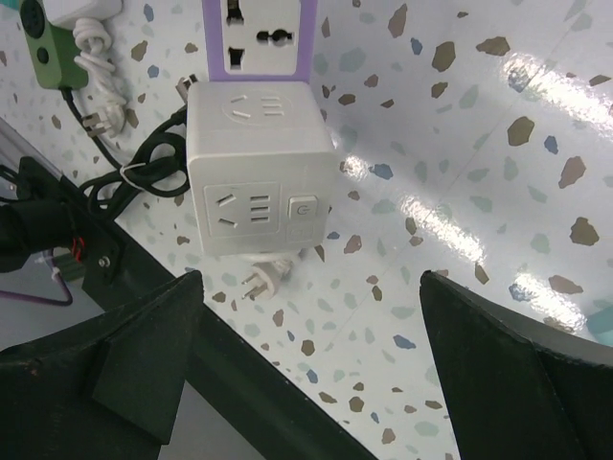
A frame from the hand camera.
The camera is separated from the surface at (131, 56) by 37.4 centimetres.
The camera sees the surface at (208, 121) at a depth of 14.9 centimetres.
The scene depth at the surface at (52, 286) is 54.5 centimetres.
